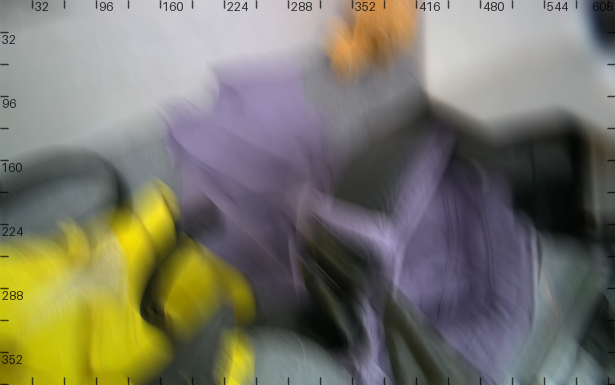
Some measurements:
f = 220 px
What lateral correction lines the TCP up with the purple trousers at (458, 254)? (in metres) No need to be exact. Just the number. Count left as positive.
-0.12
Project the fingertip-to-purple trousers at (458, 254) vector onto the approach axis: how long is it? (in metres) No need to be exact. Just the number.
0.07
